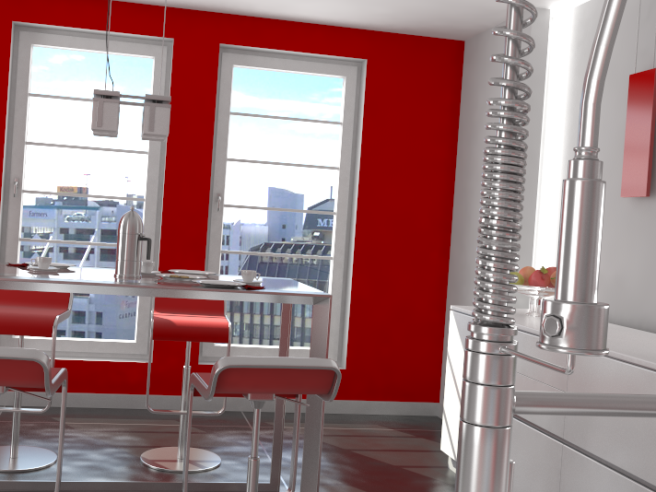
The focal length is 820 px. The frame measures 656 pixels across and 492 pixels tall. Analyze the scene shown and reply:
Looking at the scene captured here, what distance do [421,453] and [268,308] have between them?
1462 millimetres

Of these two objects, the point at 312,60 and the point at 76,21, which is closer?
the point at 76,21

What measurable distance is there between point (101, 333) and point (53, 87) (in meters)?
1.62

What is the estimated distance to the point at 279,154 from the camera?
5.53 meters

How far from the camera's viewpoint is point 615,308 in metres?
4.19

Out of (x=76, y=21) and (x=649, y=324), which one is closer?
(x=649, y=324)

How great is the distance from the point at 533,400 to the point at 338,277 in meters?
4.98

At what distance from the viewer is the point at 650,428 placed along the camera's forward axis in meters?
2.80

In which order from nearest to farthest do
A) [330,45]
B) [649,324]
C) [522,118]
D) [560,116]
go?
[522,118], [649,324], [560,116], [330,45]

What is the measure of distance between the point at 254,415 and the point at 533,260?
2795mm

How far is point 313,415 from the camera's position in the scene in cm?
317

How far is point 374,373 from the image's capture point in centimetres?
562

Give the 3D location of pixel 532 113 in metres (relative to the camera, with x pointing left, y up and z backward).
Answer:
(-1.18, 0.77, -4.79)

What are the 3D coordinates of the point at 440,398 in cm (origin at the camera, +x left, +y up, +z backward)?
(-78, -105, -573)

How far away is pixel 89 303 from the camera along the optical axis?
525 cm

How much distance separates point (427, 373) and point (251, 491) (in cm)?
320

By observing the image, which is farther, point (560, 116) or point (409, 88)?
point (409, 88)

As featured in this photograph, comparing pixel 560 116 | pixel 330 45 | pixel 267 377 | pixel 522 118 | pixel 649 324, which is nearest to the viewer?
pixel 522 118

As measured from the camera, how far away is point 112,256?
528cm

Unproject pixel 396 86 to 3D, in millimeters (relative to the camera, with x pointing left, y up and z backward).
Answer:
(-465, 1087, -5579)

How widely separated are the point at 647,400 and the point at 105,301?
4903mm

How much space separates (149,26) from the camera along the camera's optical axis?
5.16m

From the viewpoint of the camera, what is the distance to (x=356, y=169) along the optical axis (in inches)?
221
